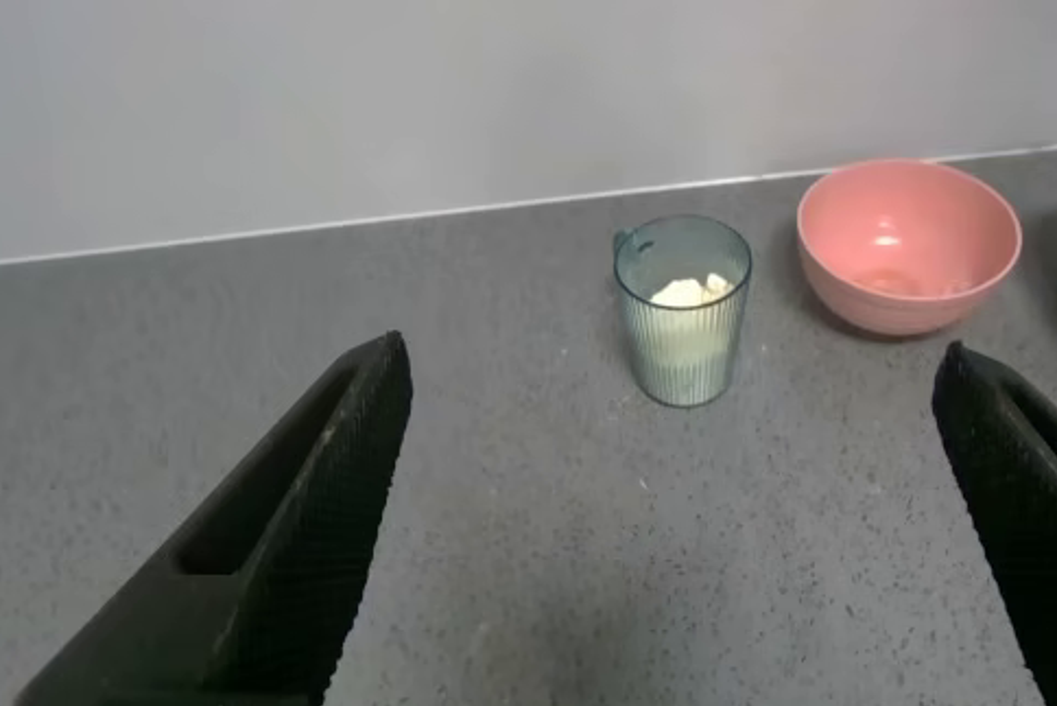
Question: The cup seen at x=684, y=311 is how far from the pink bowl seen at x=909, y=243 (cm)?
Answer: 23.7 centimeters

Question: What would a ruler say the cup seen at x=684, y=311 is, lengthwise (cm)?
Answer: 12.9 centimeters

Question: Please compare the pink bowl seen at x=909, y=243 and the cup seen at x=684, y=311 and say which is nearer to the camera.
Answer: The cup

